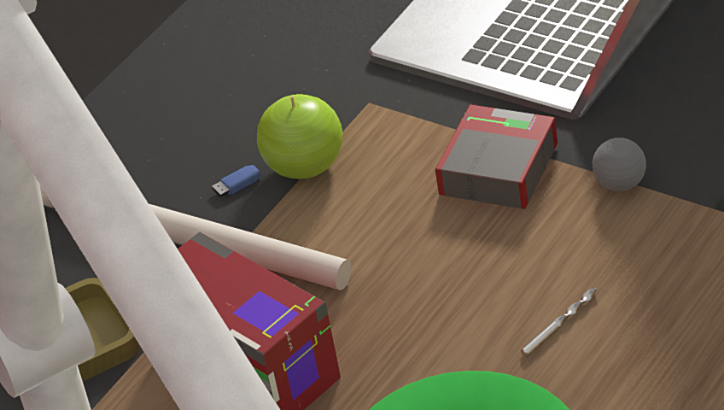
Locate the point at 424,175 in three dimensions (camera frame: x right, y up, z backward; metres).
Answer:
(0.052, 0.024, -1.956)

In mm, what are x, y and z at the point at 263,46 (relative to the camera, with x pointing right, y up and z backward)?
(-88, 141, -2118)

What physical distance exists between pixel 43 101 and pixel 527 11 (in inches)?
35.24

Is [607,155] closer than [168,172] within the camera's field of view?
Yes

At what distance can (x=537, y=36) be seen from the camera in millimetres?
2056

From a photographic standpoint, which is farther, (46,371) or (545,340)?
(545,340)

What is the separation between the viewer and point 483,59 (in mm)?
2044

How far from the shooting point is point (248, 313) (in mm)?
1745

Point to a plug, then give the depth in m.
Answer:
[236, 181], 1.972 m

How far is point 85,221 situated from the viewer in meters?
1.228

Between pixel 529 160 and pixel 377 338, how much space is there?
0.668ft

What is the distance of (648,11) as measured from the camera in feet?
6.442

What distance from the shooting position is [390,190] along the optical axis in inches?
76.67

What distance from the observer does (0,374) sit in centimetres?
159.9

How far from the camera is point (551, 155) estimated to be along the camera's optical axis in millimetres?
1952

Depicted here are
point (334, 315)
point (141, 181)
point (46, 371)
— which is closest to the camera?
point (46, 371)

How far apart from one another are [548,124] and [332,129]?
176mm

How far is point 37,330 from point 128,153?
495mm
